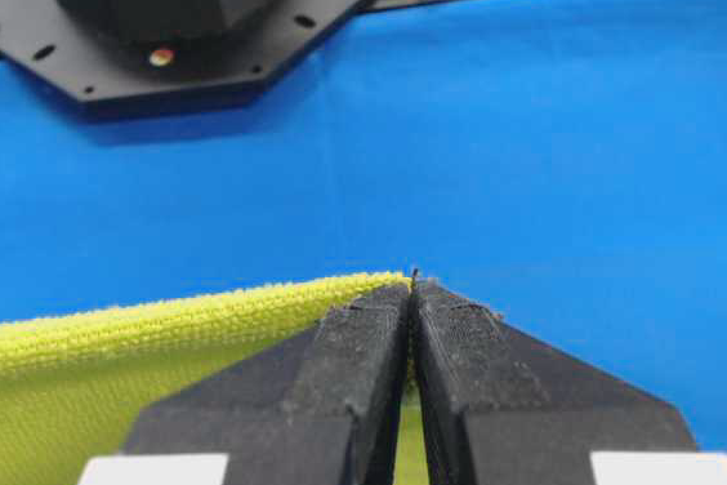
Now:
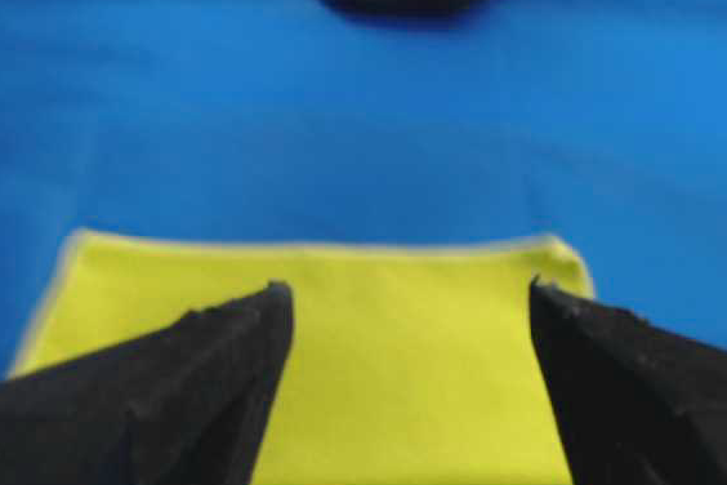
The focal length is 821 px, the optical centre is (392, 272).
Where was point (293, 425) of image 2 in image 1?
out of view
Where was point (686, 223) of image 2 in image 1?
hidden
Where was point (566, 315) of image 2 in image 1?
on the gripper
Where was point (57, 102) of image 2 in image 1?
out of view
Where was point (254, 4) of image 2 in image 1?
out of view
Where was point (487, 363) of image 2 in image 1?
out of view
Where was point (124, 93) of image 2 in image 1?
out of view
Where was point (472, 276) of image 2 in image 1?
out of view
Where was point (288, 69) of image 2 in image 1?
out of view
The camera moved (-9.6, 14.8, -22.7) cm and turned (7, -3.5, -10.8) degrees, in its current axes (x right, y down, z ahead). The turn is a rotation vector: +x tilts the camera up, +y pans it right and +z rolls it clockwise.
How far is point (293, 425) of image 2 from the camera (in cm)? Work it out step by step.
In image 1: out of view, so can't triangulate
Depth ≈ 40.1 cm
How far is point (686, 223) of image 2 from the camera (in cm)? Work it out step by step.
In image 1: hidden, so can't triangulate
Depth ≈ 52.5 cm
